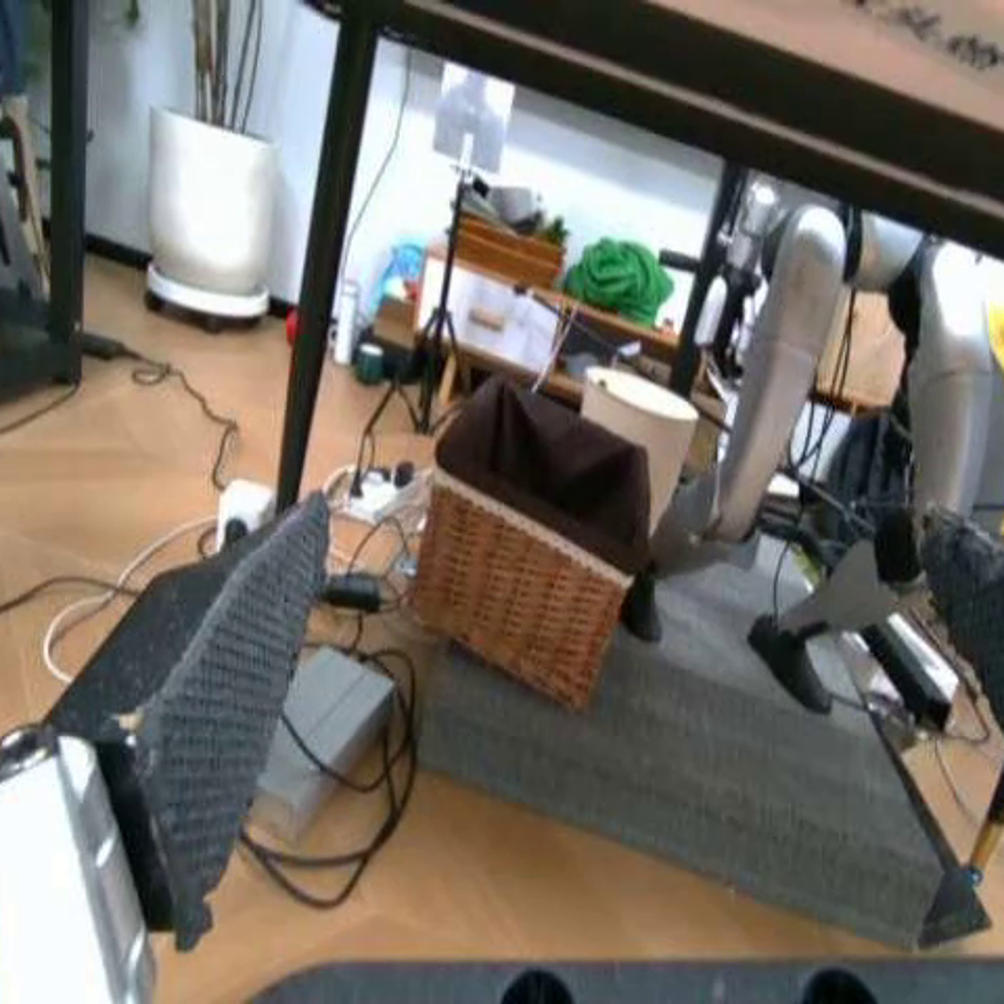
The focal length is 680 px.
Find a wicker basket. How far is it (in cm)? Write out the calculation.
Position in the image: (505, 586)
Edges: (423, 541), (605, 644)
Span in the image = √((605 - 423)² + (644 - 541)²) = 209 px
Real span ≈ 29.1 cm
Depth = focal length × real span / span in the image = 680 × 29.1 / 209 = 94.7 cm
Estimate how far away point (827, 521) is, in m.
2.17
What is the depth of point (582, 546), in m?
0.96
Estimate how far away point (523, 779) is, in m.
0.99
